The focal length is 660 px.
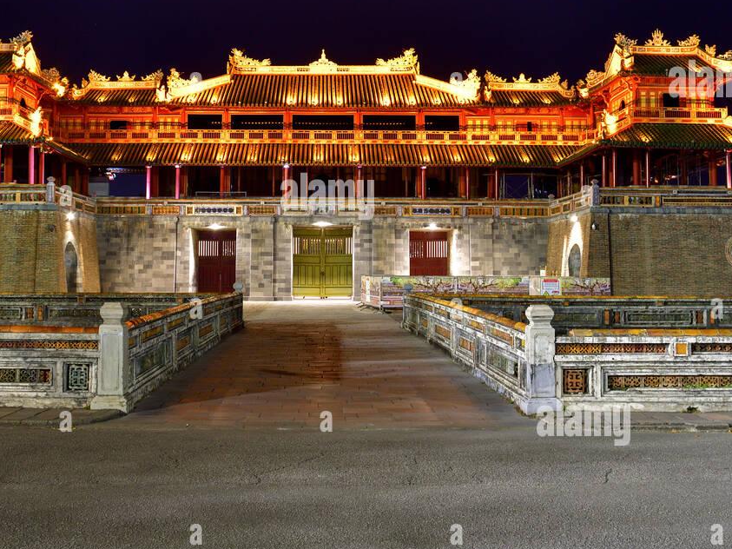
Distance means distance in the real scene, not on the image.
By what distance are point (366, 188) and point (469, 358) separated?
79.5ft

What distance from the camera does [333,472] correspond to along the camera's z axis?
581cm

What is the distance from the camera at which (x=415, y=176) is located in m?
36.0

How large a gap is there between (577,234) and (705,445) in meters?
23.4

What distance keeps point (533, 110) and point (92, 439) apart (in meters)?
33.1

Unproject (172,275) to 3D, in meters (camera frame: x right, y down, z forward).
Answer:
(-9.24, 0.06, 31.25)

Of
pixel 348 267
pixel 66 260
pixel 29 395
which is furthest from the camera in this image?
pixel 348 267

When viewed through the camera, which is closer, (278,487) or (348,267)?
(278,487)

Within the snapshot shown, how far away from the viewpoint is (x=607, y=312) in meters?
16.6

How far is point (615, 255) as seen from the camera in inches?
1108

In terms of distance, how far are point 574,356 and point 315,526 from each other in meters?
4.97

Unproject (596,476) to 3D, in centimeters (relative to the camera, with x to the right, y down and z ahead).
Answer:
(192, 169, 581)

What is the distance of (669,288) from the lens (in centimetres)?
2825

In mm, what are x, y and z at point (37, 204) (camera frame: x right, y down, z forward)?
(-13379, -2842, 26235)

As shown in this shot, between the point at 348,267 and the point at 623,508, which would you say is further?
the point at 348,267

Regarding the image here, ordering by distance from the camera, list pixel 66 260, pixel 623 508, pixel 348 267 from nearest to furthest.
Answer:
pixel 623 508 → pixel 66 260 → pixel 348 267

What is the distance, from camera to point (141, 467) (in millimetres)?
5828

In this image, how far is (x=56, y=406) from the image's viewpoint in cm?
804

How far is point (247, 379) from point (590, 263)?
20.6m

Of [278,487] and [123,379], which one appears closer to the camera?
[278,487]

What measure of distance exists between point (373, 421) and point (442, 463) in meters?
1.81

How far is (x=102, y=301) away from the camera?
58.2 ft

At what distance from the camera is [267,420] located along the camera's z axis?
7.86 m
